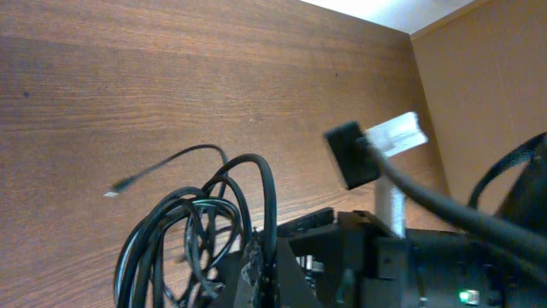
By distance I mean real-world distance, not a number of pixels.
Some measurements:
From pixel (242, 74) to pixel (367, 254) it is 37.1 cm.
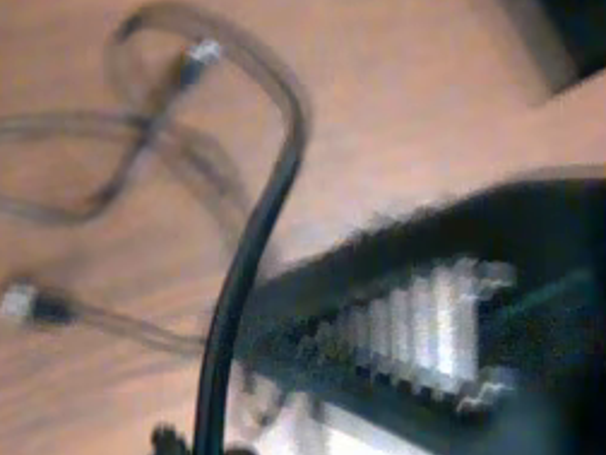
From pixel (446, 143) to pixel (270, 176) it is 10.4 cm.
